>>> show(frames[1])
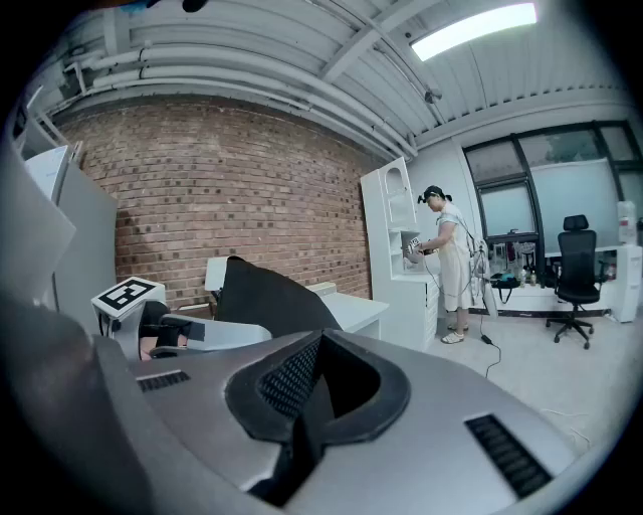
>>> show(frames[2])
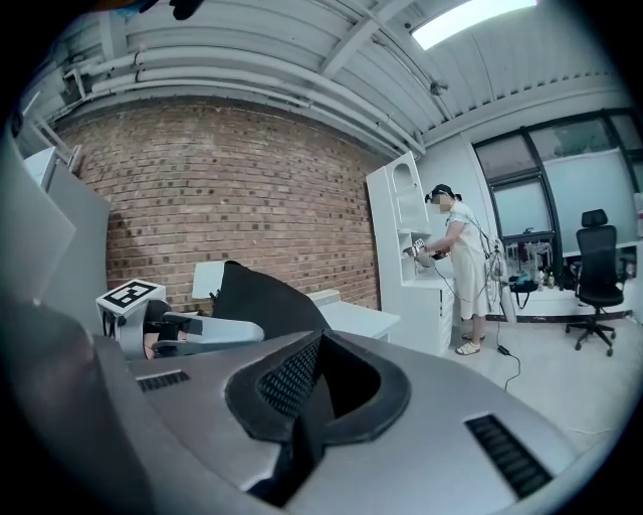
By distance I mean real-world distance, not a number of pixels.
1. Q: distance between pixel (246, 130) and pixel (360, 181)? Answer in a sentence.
The distance from pixel (246, 130) to pixel (360, 181) is 121.7 centimetres.
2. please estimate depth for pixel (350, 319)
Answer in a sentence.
The distance from the camera to pixel (350, 319) is 76.8 centimetres.
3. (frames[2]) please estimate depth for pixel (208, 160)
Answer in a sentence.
In camera coordinates, pixel (208, 160) has a depth of 80.8 centimetres.
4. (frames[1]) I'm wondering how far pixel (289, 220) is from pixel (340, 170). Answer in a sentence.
Going straight from pixel (340, 170) to pixel (289, 220) covers 88.0 centimetres.
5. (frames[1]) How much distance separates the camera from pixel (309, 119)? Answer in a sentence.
The estimated depth of pixel (309, 119) from the camera is 135.1 centimetres.
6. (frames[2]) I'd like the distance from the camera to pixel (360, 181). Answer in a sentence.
Relative to the camera, pixel (360, 181) sits at a depth of 155.8 centimetres.
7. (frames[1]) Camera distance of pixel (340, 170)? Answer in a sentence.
The distance between the lens and pixel (340, 170) is 154.7 centimetres.
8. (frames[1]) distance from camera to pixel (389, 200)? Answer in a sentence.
Judging by eye, pixel (389, 200) is 138.1 centimetres from the camera.
